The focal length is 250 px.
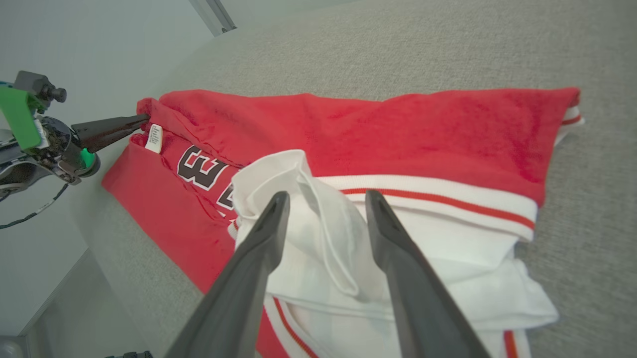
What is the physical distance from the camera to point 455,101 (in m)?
0.134

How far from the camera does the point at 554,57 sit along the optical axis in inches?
6.04

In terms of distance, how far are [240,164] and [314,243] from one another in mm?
119

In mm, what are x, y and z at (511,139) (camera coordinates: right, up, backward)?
(90, 18, -112)

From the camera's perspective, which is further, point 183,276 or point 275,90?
point 275,90

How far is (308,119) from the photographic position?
18.9cm

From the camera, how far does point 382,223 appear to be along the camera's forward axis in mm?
88

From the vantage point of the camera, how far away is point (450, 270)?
0.328ft

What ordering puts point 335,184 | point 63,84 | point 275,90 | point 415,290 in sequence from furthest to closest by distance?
point 63,84
point 275,90
point 335,184
point 415,290

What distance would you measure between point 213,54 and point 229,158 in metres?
0.341

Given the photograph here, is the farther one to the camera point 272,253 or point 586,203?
point 586,203

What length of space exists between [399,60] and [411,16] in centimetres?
8.5

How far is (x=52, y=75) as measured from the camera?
2.063ft

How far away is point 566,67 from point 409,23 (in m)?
0.145

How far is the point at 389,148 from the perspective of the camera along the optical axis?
14.3cm

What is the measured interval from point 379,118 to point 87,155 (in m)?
0.361

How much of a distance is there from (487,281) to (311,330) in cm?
7.9

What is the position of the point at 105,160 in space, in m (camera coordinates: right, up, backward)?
(-0.343, 0.028, -0.388)

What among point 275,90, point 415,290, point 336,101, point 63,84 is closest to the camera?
point 415,290

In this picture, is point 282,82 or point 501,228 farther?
point 282,82

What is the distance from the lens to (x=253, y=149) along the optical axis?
0.682 feet

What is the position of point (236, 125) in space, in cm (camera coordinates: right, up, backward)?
(-7.6, 4.9, -23.2)

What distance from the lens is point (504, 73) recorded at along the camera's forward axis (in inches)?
6.35
